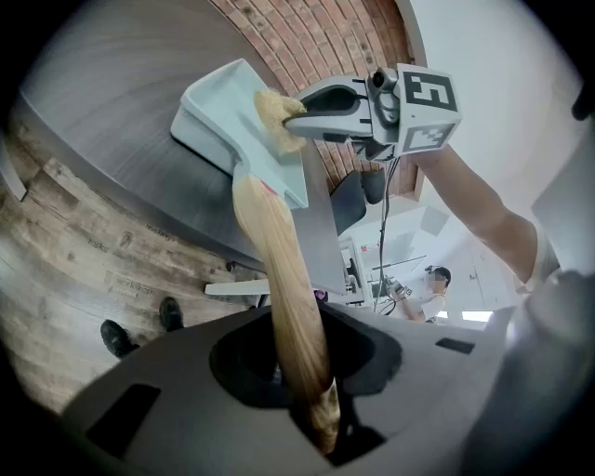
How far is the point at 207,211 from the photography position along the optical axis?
0.085 metres

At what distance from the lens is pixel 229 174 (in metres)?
0.110

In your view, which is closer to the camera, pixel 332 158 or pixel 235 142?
pixel 235 142

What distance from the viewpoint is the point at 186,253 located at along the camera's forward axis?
2.027 feet

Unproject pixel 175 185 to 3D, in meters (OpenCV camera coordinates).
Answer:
(-0.075, -0.031, 0.066)

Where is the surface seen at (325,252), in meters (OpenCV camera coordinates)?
(0.062, 0.039, 0.330)

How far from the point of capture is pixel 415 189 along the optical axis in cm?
95.8

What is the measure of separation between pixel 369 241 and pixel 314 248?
4.176 feet

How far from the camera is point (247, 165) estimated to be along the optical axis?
100 mm

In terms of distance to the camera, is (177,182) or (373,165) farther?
(373,165)

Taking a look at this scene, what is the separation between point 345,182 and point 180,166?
32.61 inches

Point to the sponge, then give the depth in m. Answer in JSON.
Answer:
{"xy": [273, 110], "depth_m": 0.121}

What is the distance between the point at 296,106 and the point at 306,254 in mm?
201

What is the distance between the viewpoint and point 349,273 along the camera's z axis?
1.079 meters

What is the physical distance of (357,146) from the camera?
7.19 inches

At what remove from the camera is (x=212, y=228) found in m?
0.086

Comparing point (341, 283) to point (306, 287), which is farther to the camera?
point (341, 283)

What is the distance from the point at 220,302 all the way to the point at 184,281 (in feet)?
0.810
